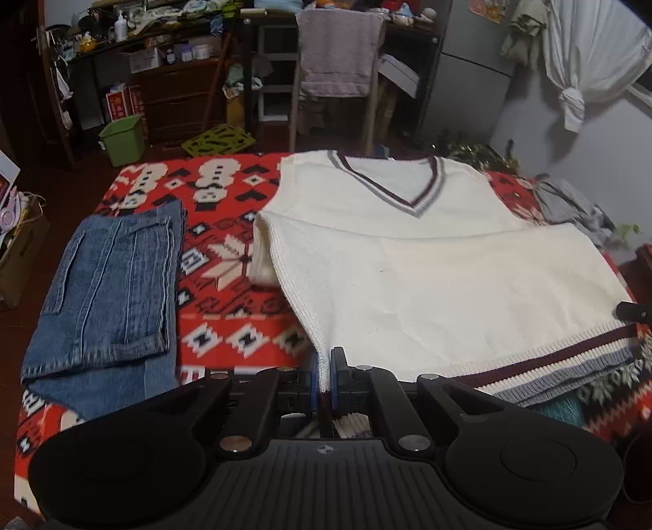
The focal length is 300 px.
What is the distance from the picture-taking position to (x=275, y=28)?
48.96 inches

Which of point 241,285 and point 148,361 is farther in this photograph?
point 241,285

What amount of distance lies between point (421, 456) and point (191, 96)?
179.8 centimetres

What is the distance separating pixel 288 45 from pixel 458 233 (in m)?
1.669

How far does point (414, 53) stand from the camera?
124.1 cm

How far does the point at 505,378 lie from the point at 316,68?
3.896 feet

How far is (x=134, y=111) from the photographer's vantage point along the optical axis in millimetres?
1356

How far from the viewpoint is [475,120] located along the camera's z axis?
1.476 m

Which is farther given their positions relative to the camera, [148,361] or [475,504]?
[148,361]

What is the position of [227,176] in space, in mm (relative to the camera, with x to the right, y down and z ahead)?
(-154, -169, 438)

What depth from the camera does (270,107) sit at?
1.674 m

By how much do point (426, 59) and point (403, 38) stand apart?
17.2 cm

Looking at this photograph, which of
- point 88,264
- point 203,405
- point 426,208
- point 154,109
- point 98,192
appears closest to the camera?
point 203,405

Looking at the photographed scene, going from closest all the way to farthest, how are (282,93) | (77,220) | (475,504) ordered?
(475,504) < (77,220) < (282,93)

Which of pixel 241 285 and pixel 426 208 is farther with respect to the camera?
pixel 426 208

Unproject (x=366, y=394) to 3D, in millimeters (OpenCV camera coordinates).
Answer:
(14, 38, 100)

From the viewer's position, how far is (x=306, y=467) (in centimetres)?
5.3

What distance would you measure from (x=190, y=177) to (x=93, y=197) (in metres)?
1.267

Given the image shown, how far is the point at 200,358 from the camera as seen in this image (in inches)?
10.13

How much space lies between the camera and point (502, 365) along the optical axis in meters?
0.178

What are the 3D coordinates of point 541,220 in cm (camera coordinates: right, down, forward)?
(41.1, -12.2, 46.5)

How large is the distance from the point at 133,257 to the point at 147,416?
11.15 inches

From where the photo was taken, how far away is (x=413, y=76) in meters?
1.308
